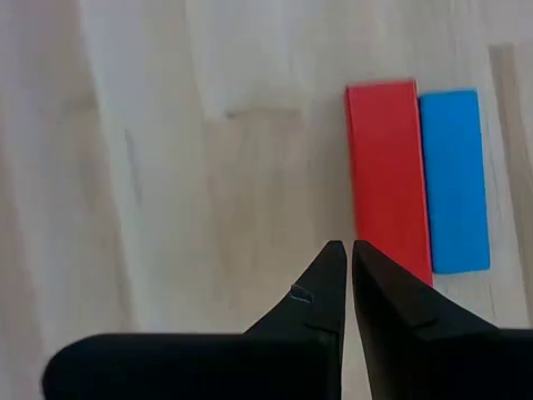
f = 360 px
Cam-frame TCP up/down to face the red block located at column 386, row 172: up
the red block located at column 386, row 172 left or right of hand: right
tool tip to the red block located at column 386, row 172 along axis: 1.6 inches
